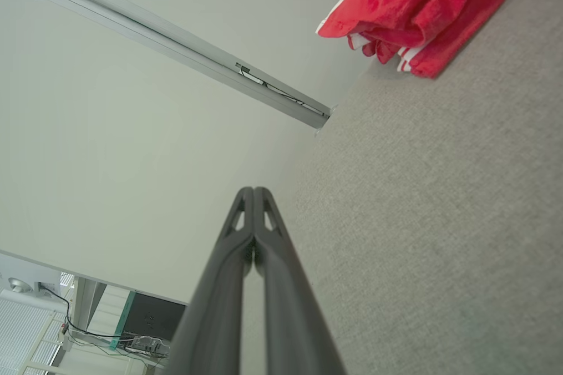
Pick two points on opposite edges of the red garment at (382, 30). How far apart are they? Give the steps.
Real size ~ 15.1 cm
Opposite edges: (318, 30), (476, 30)
Size in the image = 476 - 318 = 158 px
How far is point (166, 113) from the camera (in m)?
0.689
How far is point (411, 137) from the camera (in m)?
0.219
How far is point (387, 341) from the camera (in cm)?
17.1
